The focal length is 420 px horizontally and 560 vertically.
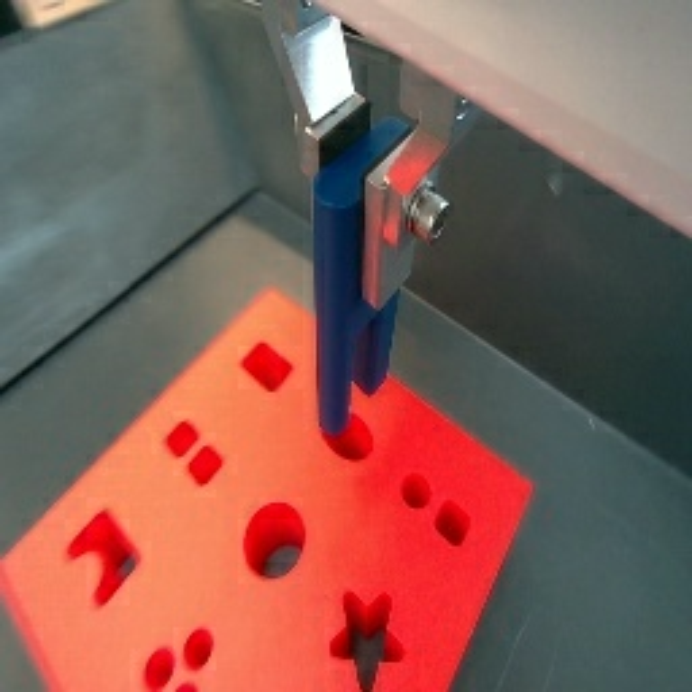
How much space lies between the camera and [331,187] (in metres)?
0.120

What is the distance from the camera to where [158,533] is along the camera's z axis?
25.0 cm

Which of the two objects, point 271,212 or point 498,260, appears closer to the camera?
point 498,260

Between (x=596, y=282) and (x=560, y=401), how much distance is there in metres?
0.079

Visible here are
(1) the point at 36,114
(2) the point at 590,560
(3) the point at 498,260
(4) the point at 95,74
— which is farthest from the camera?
(4) the point at 95,74

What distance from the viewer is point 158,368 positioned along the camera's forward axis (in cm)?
38.0

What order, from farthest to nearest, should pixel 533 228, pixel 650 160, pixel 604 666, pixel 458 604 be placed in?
pixel 533 228
pixel 604 666
pixel 458 604
pixel 650 160

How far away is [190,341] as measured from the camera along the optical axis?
0.395 metres

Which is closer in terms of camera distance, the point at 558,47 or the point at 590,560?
the point at 558,47

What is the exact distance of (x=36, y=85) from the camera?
40.1 cm

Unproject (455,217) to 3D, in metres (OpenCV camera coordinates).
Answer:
(0.102, -0.084, 0.366)

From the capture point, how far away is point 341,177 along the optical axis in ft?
0.402

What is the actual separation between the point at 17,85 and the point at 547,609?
1.799 ft

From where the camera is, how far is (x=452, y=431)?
279 mm

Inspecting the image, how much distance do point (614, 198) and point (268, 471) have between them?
0.271m

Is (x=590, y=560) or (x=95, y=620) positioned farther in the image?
(x=590, y=560)

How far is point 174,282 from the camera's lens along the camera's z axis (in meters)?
0.439

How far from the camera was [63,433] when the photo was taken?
1.141 ft

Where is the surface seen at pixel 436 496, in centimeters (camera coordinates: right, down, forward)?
(6.0, 6.9, 25.6)

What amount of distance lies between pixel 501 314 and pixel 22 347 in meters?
0.430

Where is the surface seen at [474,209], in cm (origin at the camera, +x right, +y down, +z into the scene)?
(11.4, -8.6, 35.3)

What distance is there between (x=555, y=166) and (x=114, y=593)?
14.19 inches

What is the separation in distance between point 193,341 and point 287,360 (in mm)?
127
